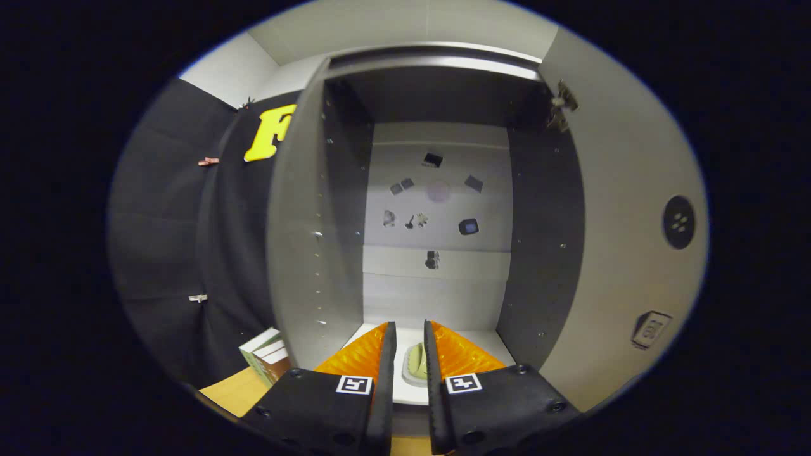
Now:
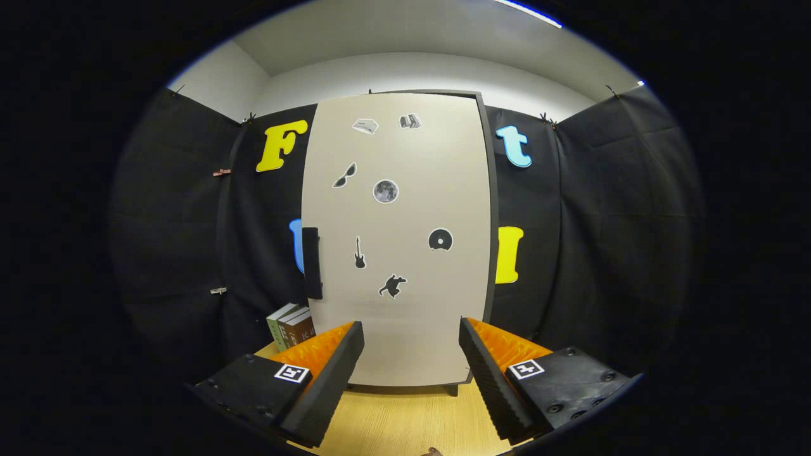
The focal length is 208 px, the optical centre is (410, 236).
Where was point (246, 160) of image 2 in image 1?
[236, 148]
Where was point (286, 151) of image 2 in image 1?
[280, 136]
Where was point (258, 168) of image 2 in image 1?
[247, 157]
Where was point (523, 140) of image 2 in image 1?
hidden
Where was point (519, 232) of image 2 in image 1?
hidden
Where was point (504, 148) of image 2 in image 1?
hidden
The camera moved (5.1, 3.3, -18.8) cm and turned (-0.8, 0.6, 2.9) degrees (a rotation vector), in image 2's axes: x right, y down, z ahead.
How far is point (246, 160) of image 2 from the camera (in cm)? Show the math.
Same point in image 1: (236, 148)
Lens distortion: too large to triangulate
Depth by eye ≈ 79.0 cm
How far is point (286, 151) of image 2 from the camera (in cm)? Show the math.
Same point in image 1: (280, 136)
Lens distortion: too large to triangulate
Depth by eye ≈ 81.5 cm
